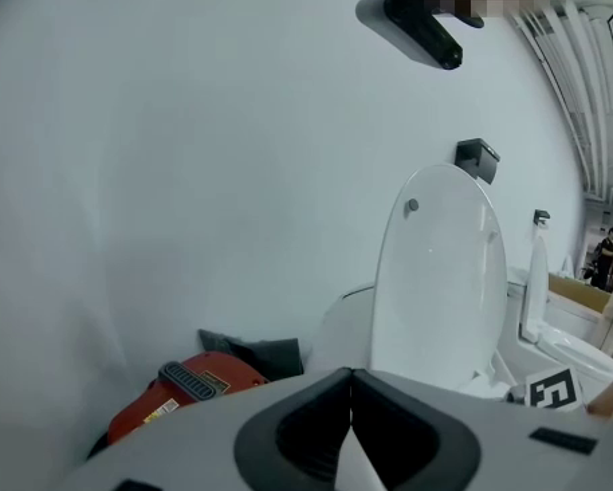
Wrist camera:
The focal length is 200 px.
**Question:** Checking: how far is the red appliance at [185, 393] from pixel [238, 376] (meters)? Digits only.
**Answer:** 0.095

**Question:** Checking: how far is pixel [250, 157] from pixel [483, 236] (meters)? Digits only.
**Answer:** 0.532

**Question:** Checking: how far is pixel [433, 172] from the whole raised lid at [439, 281] (meters)? Digits only.
**Answer:** 0.157

**Question:** Checking: how far is pixel [475, 238] from pixel [238, 149] (meters)? Digits only.
**Answer:** 0.535

**Question:** Can you see whether the red appliance at [185, 393] or pixel [238, 376] is farther from the camera?
**Answer:** pixel [238, 376]

**Question:** Along the optical axis, what's the offset from the whole raised lid at [439, 281] to pixel [238, 149] (meters)? Digits only.
**Answer:** 0.222

